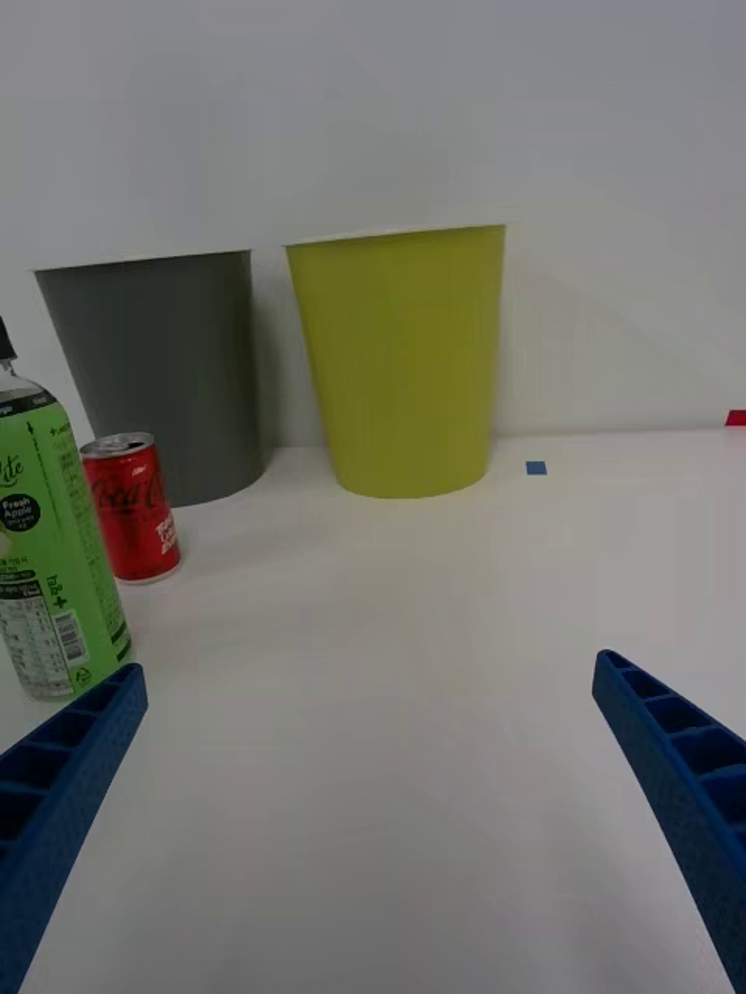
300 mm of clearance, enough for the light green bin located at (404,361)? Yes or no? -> yes
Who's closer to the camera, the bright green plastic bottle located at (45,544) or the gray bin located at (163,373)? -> the bright green plastic bottle
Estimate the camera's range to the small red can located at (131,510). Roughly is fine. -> approximately 0.43 m
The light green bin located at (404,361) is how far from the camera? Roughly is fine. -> approximately 0.51 m
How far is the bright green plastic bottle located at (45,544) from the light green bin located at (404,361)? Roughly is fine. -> approximately 0.31 m
